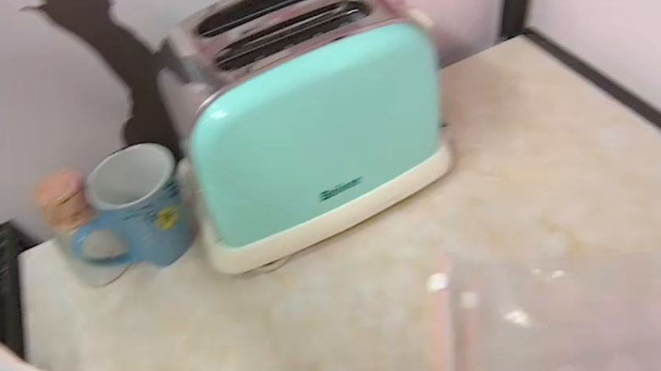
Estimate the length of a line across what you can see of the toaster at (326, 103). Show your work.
Real size ≈ 23.7 cm
Edge pixels: (184, 151), (438, 66)
Apparent size = sqrt((438 - 184)^2 + (151 - 66)^2) = 268 px
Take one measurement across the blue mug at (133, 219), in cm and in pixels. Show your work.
Real size ≈ 11.0 cm
Edge pixels: (132, 261), (135, 145)
Apparent size = sqrt((135 - 132)^2 + (261 - 145)^2) = 116 px
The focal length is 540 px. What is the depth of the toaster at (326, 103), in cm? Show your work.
Depth = focal length * real size / apparent size = 540 * 23.7 / 268 = 47.8 cm
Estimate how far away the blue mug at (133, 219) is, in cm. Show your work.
Depth = focal length * real size / apparent size = 540 * 11.0 / 116 = 51.2 cm
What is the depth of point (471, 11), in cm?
76.3
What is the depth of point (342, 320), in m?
0.503
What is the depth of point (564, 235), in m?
0.528
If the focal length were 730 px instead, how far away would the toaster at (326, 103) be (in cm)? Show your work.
Depth = focal length * real size / apparent size = 730 * 23.7 / 268 = 64.6 cm
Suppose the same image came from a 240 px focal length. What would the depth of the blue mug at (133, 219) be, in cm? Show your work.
Depth = focal length * real size / apparent size = 240 * 11.0 / 116 = 22.8 cm
